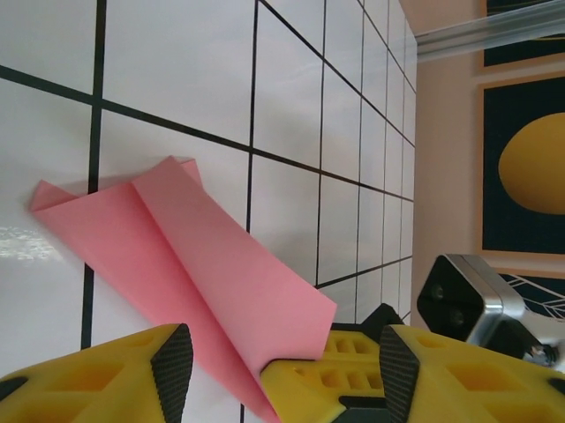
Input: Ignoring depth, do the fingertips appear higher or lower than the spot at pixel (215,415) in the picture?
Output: higher
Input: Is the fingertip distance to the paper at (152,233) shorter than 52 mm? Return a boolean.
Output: false
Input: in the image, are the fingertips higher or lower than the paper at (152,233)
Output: lower
